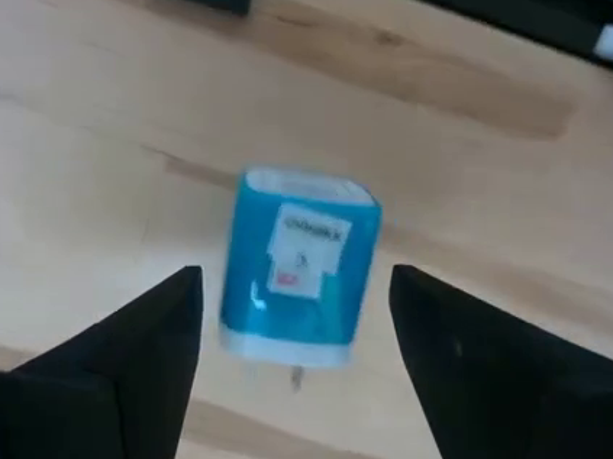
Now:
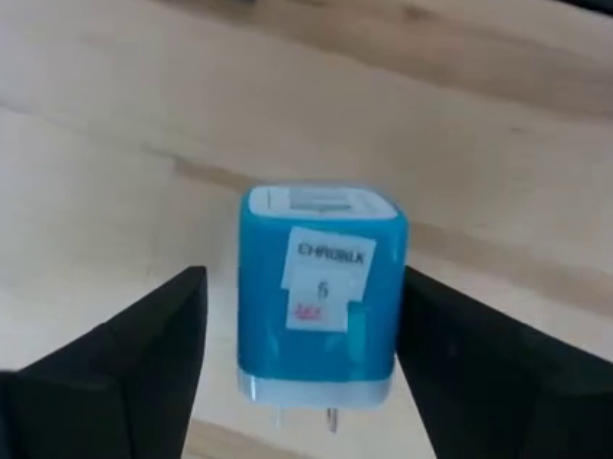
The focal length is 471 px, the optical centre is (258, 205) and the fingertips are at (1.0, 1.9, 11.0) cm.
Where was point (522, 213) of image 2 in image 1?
[473, 218]
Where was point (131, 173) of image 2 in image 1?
[124, 165]
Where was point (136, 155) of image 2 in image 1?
[130, 150]
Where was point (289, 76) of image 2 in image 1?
[273, 87]
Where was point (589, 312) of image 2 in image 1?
[536, 308]
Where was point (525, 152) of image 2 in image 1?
[478, 165]
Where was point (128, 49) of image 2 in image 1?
[129, 56]
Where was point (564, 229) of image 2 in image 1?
[511, 234]
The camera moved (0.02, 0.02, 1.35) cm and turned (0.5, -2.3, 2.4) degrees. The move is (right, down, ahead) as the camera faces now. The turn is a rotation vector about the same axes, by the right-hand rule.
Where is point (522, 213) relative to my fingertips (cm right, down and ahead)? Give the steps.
In image 1: (473, 218)
Lens distortion: small
Corrected for the turn = (473, 218) rotated by (-0.5, 2.3, -2.4) degrees = (497, 213)
Parallax in x = 497 − 522 = -25 px
Pixels from centre = 497 − 258 = 239 px
Depth = (focal length × move right − pixels from centre × move ahead) ÷ parallax = (471 × 0.02 − 239 × 1.35) ÷ (-25) = (9.42 − 322.65) ÷ (-25) = -313.23 ÷ (-25) = 12.5 cm
Right of the camera = (x − centre x) × depth ÷ focal length = (522 − 258) × 12.5 ÷ 471 = 7.0 cm
Down from the camera = (y − centre y) × depth ÷ focal length = (213 − 205) × 12.5 ÷ 471 = 0.2 cm
Offset = (right, down, depth) − fingertips = (7.0, 0.2, 12.5) − (1.0, 1.9, 11.0) = (6.0, -1.7, 1.5) cm
Would closing now pinch that exact spot? no
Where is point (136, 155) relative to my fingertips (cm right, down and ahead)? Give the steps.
In image 1: (130, 150)
Lens distortion: small, but the point shifts too little to triangulate reliably
Depth ≈ 12.1 cm
Right of the camera = (x − centre x) × depth ÷ focal length = (136 − 258) × 12.1 ÷ 471 = -3.1 cm
Down from the camera = (y − centre y) × depth ÷ focal length = (155 − 205) × 12.1 ÷ 471 = -1.3 cm
Offset = (right, down, depth) − fingertips = (-3.1, -1.3, 12.1) − (1.0, 1.9, 11.0) = (-4.1, -3.2, 1.1) cm
Would closing now pinch that exact spot? no
